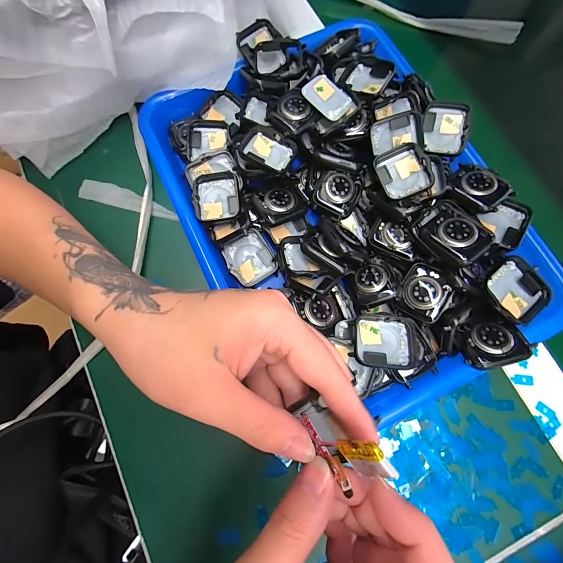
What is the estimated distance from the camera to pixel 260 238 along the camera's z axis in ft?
0.864

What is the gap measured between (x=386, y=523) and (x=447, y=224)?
18.8 centimetres

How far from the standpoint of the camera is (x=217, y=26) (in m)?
0.263

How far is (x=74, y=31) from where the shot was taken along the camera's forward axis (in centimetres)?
21.1

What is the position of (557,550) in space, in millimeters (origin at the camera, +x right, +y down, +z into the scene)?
(195, 191, 217)

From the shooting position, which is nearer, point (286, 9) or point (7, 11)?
point (7, 11)

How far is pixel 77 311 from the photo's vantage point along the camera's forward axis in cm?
15.3

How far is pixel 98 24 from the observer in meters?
0.195

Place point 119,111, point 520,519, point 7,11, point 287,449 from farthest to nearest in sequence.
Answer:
1. point 119,111
2. point 520,519
3. point 7,11
4. point 287,449

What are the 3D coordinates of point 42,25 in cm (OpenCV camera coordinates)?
(-15.8, -16.9, 20.3)

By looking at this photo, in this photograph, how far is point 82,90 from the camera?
0.248 m

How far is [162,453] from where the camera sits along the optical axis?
24.2 centimetres

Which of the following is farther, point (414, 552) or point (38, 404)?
point (38, 404)

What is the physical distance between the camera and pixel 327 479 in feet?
0.459

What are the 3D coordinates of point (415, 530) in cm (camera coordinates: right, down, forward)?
(5.0, 9.4, 11.5)

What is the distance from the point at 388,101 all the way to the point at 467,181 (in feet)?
0.306

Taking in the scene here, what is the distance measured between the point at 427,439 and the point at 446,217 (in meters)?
0.167

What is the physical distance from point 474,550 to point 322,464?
173 mm

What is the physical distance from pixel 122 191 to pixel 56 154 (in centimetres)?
7.1

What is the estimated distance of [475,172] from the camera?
0.242m

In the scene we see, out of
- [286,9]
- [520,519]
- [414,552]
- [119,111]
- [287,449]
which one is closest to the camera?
[414,552]

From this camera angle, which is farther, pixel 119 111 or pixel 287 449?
pixel 119 111

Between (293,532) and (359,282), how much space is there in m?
0.166
